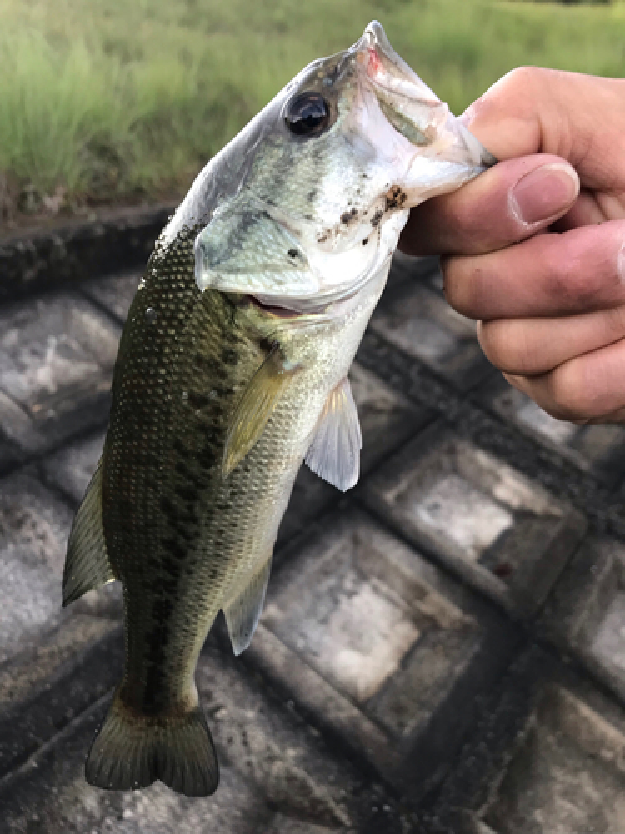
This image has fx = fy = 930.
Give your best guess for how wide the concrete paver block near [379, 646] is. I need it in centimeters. 25.0 cm.
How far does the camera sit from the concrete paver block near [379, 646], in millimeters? 929 mm.
